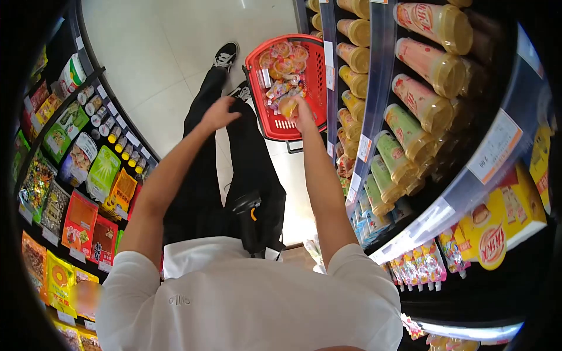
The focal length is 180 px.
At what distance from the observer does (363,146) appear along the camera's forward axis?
1.553 ft

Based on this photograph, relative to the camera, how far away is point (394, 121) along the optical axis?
32.9 centimetres

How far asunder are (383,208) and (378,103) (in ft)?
1.075

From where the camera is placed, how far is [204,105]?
1.947 feet

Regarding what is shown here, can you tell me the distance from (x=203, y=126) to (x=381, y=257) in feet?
2.053

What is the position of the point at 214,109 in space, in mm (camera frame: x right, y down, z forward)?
(-179, -176, 439)

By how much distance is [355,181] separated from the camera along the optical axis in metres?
0.612

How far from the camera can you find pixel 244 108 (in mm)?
801

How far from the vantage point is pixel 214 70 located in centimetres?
66.5

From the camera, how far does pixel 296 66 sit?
0.720 metres

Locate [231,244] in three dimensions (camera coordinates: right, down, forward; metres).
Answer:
(-0.122, 0.167, 0.406)

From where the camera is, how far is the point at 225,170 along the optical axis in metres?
0.914

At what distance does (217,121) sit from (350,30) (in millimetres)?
416

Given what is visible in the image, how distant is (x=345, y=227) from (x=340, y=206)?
57 mm

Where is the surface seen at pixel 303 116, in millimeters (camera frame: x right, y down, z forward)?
(66, -173, 509)

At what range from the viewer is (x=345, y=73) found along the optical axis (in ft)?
1.597

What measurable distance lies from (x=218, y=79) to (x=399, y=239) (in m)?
0.850
